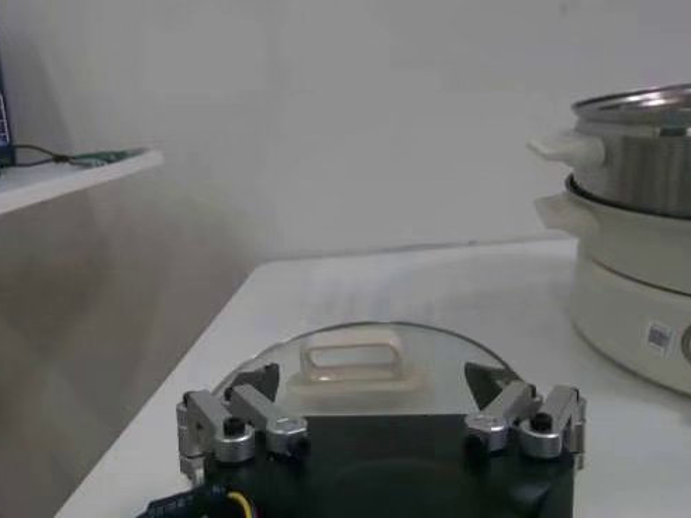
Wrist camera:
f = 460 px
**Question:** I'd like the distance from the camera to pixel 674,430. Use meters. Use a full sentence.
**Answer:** From where the picture was taken, pixel 674,430 is about 0.331 meters away.

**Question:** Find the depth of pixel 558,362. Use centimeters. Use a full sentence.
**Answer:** The z-distance from the camera to pixel 558,362 is 42.5 centimeters.

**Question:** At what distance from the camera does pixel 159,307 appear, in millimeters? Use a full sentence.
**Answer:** The depth of pixel 159,307 is 861 millimeters.

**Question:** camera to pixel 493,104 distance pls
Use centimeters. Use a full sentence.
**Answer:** The estimated depth of pixel 493,104 from the camera is 67.5 centimeters.

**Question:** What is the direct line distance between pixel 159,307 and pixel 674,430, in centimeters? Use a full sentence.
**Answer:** Pixel 159,307 and pixel 674,430 are 79.1 centimeters apart.

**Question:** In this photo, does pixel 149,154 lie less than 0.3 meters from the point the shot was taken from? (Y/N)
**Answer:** N.

